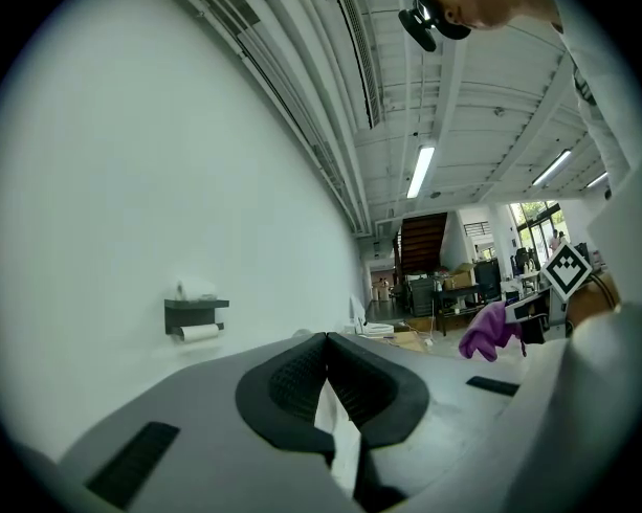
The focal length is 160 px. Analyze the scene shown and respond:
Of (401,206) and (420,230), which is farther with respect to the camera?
(420,230)

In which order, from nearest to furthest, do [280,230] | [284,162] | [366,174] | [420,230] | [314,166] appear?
[280,230] < [284,162] < [314,166] < [366,174] < [420,230]

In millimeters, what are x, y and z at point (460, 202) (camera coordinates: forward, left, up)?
(2880, -3223, 1272)

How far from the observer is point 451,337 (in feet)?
6.772

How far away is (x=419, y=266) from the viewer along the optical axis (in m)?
4.437

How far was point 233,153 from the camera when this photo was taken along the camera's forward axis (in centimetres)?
62.1

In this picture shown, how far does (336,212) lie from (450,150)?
78.69 inches

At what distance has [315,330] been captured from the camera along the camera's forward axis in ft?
3.786

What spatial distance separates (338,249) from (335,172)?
1.053 metres

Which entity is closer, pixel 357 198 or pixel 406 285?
pixel 357 198

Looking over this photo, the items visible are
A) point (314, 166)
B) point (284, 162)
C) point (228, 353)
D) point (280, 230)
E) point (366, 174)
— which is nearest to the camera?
point (228, 353)

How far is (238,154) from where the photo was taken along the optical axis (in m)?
0.654

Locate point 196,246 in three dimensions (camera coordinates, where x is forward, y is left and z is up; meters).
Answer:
(0.442, 0.407, 0.034)

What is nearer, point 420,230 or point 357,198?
point 357,198

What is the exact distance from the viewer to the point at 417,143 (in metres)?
1.643

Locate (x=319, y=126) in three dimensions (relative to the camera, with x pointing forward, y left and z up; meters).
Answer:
(1.231, 0.011, 1.208)

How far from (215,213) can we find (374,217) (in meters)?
3.529

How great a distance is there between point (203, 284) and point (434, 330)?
3.738 m

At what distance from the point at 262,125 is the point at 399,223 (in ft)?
12.368

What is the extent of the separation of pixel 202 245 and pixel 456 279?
3831mm

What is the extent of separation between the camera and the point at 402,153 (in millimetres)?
1665

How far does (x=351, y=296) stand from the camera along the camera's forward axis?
99.45 inches

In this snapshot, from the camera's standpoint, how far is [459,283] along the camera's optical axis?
2562 millimetres
